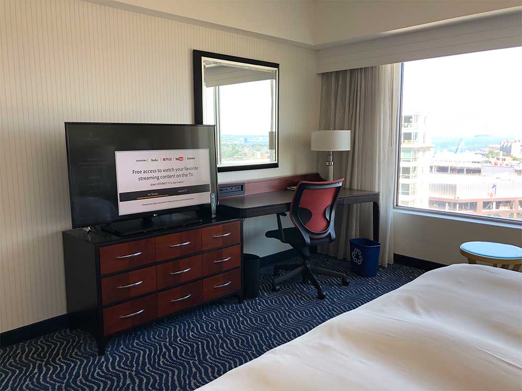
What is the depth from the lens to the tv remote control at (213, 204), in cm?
321.2
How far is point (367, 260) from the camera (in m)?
3.875
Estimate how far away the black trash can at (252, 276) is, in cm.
331.8
